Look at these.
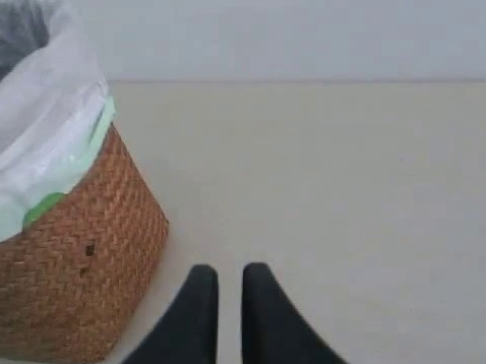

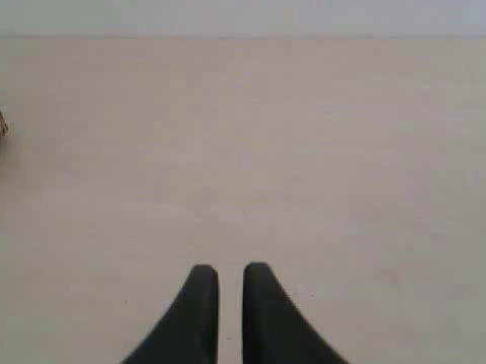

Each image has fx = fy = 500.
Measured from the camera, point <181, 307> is 94 millimeters away.
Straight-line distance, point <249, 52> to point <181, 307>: 582 millimeters.
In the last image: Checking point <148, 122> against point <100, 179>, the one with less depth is point <100, 179>.
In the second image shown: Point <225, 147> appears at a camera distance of 476 millimeters.
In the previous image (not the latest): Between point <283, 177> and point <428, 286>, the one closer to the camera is point <428, 286>.
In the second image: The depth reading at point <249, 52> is 644 millimeters.
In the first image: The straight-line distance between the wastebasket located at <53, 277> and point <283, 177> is 260 millimeters.
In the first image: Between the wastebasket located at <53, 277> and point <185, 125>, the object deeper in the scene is point <185, 125>.
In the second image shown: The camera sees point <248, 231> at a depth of 387 millimeters.
